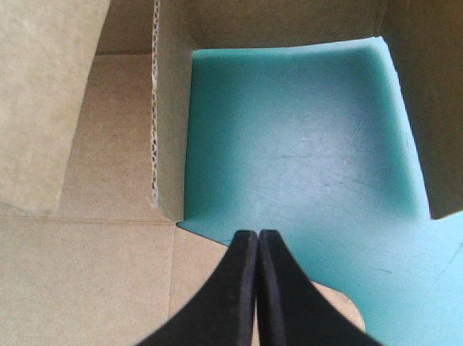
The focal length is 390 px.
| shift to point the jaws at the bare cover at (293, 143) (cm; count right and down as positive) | [2.0, -0.5] |
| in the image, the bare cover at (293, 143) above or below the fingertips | above |
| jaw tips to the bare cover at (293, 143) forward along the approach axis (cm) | 9.5 |
